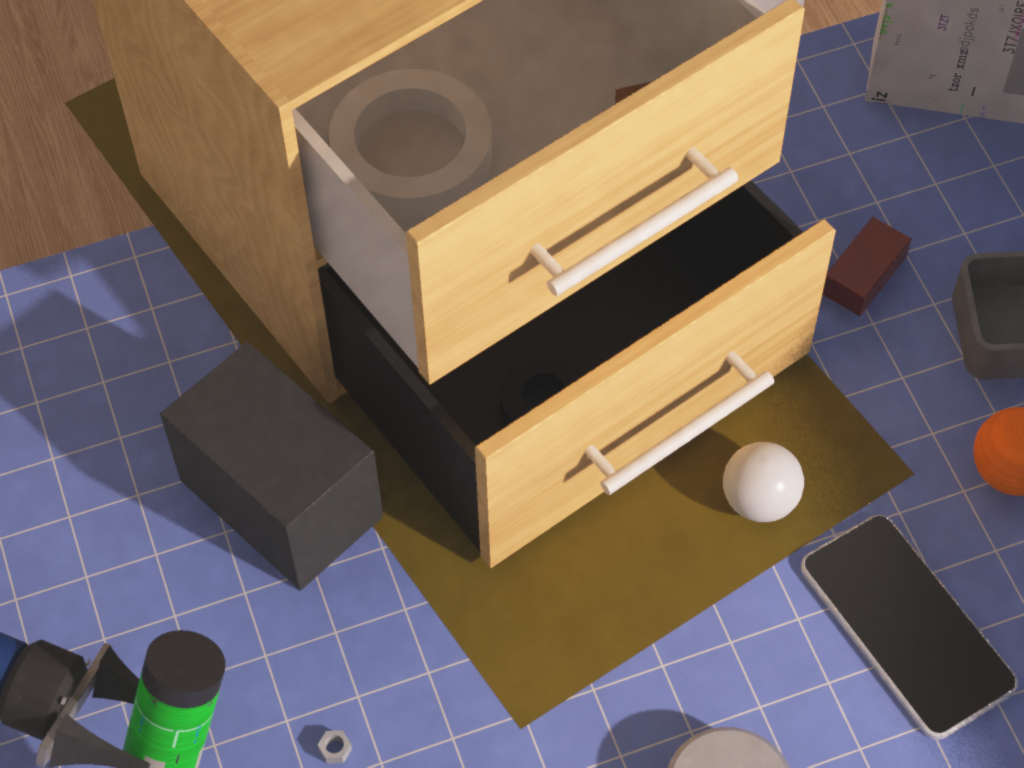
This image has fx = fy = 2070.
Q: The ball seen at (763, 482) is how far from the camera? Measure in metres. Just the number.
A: 1.43
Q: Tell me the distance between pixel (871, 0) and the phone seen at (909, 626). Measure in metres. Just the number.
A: 1.64
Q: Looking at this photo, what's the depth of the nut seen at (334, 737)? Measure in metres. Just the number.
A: 1.39
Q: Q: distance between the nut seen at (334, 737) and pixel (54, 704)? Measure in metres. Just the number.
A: 0.22
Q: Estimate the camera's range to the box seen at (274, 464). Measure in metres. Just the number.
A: 1.39
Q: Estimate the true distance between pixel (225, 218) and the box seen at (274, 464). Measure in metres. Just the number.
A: 0.20
